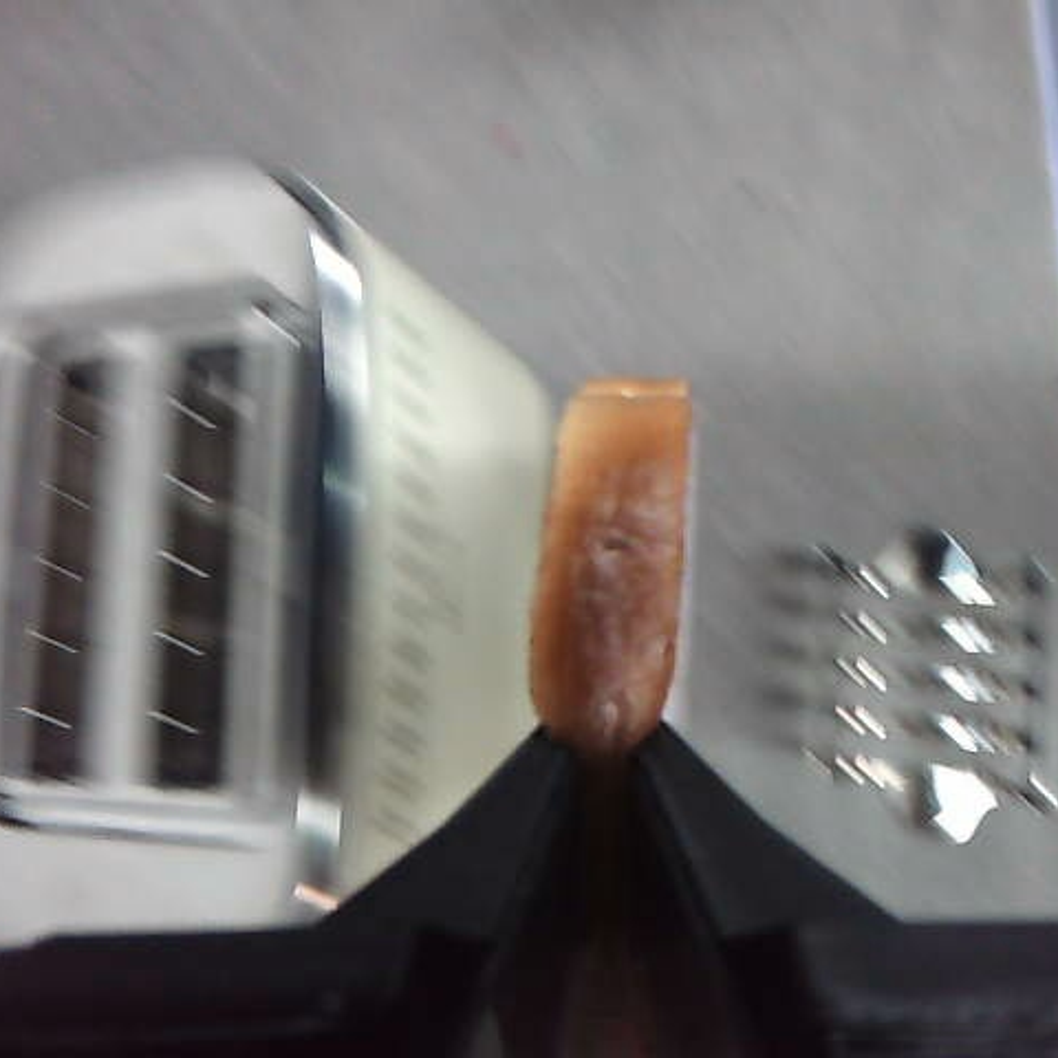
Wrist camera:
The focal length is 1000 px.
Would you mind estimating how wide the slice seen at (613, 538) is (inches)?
0.7in
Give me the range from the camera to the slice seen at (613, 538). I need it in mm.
116mm
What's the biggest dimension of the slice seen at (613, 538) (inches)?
1.8in
